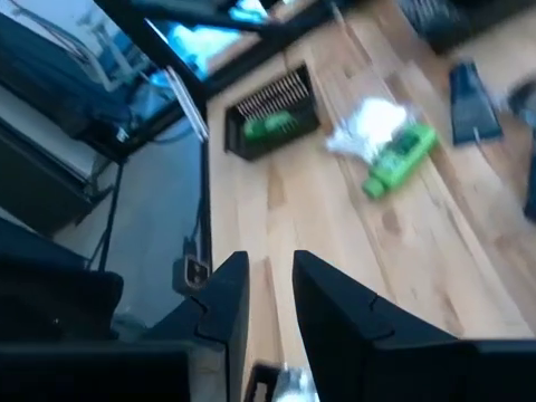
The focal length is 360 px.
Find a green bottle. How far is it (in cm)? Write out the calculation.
Pixel: (404, 152)
Edge pixels: (368, 196), (426, 126)
Apparent span = √((426 - 368)² + (196 - 126)²) = 91 px
True span ≈ 10.2 cm
Depth = focal length · true span / apparent span = 360 · 10.2 / 91 = 40.4 cm
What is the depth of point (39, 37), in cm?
270.3
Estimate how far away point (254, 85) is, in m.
0.708
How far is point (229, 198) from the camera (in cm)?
58.0
